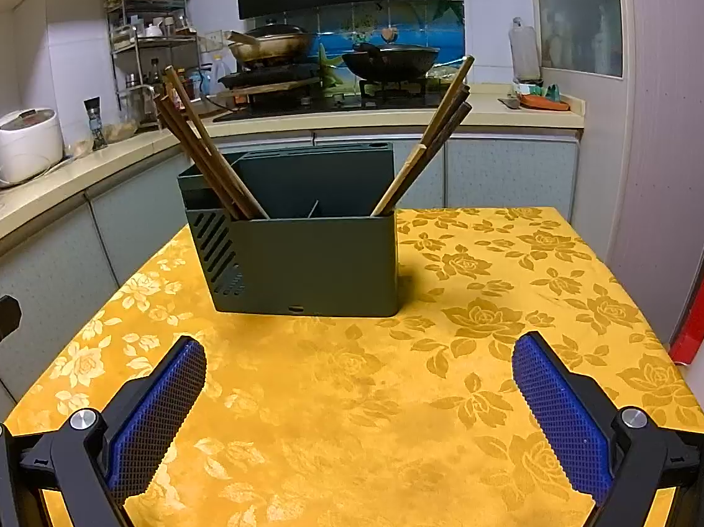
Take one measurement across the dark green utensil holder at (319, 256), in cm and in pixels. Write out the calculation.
Actual size: about 17.0 cm
Opposite edges: (285, 149), (290, 314)
Size in the image = sqrt((290 - 285)^2 + (314 - 149)^2) = 165 px
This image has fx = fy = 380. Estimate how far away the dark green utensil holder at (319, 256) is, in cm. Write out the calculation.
Depth = focal length * actual size / size in the image = 380 * 17.0 / 165 = 39.2 cm
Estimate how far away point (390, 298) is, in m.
0.375
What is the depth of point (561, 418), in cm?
7.0
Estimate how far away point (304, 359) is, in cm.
33.5
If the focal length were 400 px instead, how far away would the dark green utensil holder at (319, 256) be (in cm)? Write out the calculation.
Depth = focal length * actual size / size in the image = 400 * 17.0 / 165 = 41.2 cm
